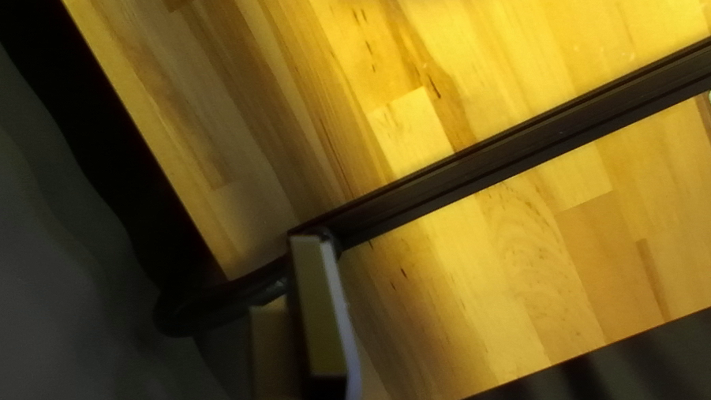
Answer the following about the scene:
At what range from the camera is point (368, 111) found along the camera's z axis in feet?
1.588

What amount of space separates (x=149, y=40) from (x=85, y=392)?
213 mm

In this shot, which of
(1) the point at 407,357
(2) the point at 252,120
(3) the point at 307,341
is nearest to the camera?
(3) the point at 307,341

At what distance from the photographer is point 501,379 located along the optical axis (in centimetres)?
54.5

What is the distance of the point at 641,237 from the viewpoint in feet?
1.706

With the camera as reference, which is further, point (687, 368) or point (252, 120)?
point (687, 368)

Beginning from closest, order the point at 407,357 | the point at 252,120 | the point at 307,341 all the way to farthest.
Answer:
the point at 307,341
the point at 252,120
the point at 407,357

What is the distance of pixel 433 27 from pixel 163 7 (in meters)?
0.146

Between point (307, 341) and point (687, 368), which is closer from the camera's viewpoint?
point (307, 341)

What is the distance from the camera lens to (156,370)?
0.581 m

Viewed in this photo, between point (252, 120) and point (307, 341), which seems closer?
point (307, 341)

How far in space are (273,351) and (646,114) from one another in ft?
1.346

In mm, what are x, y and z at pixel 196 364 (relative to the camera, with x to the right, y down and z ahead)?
(-118, 123, 611)

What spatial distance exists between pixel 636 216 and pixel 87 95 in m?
0.362

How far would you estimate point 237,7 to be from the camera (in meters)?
0.460

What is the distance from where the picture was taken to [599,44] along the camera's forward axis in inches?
18.95

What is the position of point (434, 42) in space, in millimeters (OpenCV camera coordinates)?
(40, -84, 475)

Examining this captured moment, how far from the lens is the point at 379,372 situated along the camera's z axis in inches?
21.21

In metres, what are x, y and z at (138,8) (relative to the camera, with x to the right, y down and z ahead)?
(-0.119, -0.105, 0.456)

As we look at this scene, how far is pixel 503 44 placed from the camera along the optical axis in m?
0.478

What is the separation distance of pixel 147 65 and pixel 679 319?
0.351 metres

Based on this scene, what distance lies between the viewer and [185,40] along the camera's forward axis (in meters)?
0.463

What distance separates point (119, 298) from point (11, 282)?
0.123 metres
